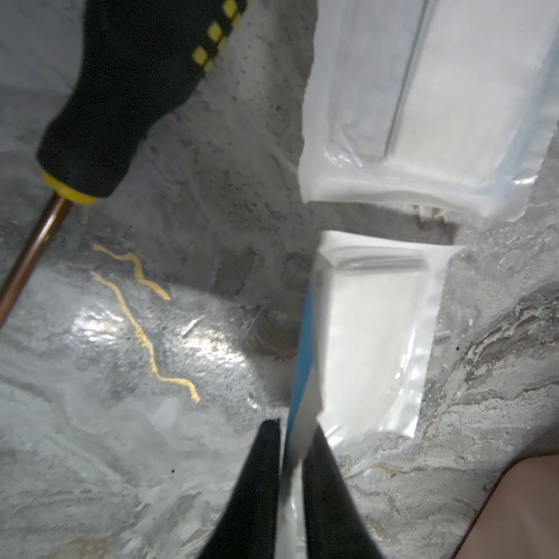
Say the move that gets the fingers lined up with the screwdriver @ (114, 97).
Left by 40 mm and up by 88 mm.
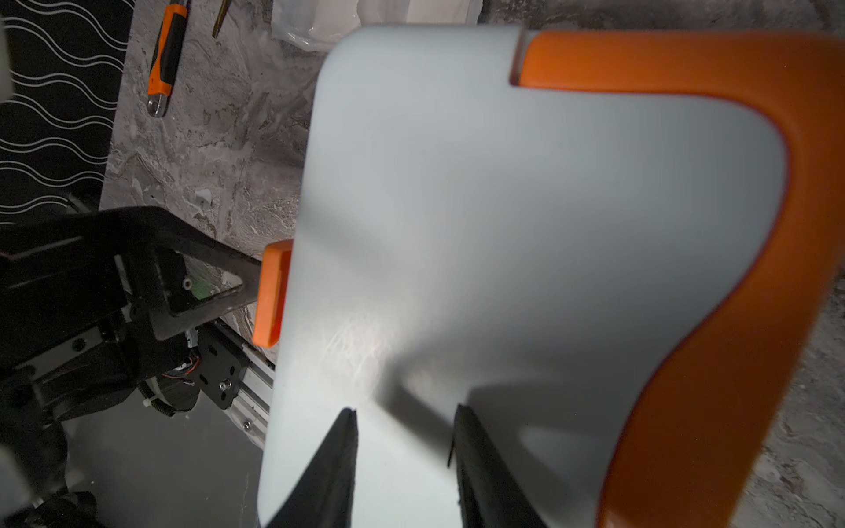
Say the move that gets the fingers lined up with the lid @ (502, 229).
Right by 26 mm and up by 57 mm.
